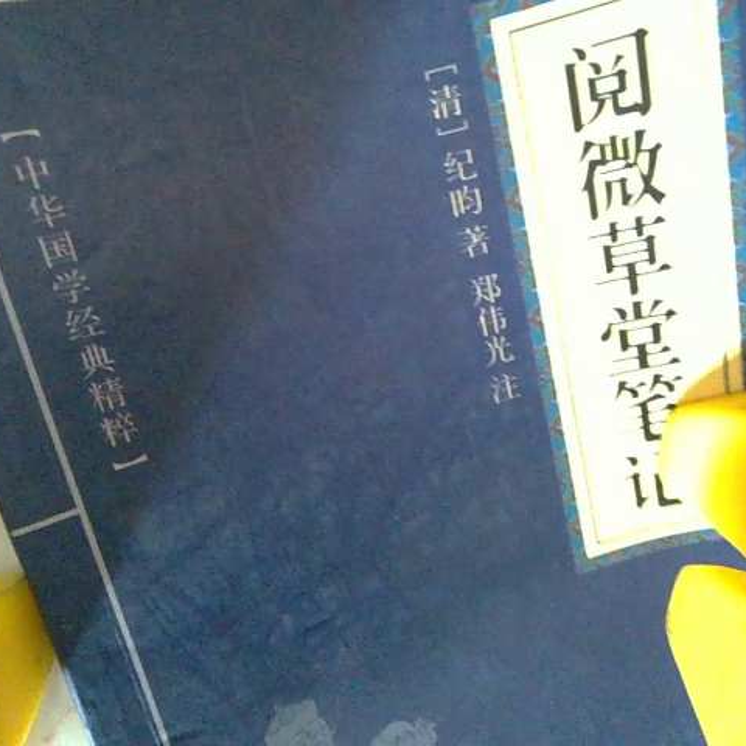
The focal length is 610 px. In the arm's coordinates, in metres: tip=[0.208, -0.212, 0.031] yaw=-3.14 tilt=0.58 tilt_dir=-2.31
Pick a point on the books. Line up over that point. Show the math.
Books: pixel (289, 468)
Where the gripper would land: (353, 591)
Error right in the image ≈ -0.011 m
Error up in the image ≈ 0.020 m
Image right, in the arm's axes = (cos(yaw), sin(yaw)) = (cos(-3.14), sin(-3.14)) = (-1.000, -0.002)
Image up, in the arm's axes = (-sin(yaw), cos(yaw)) = (0.002, -1.000)
Move = error right · image right + error up · image up = -0.011 · (-1.000, -0.002) + 0.020 · (0.002, -1.000) = (0.011, -0.020) m
Target = tip + move = (0.208, -0.212) + (0.011, -0.020) = (0.219, -0.232) m
Length of the move = √(0.011² + (-0.020)²) = 0.023 m
Lined up before moving (within 0.02 m)? 0.023 ≥ 0.02, so no
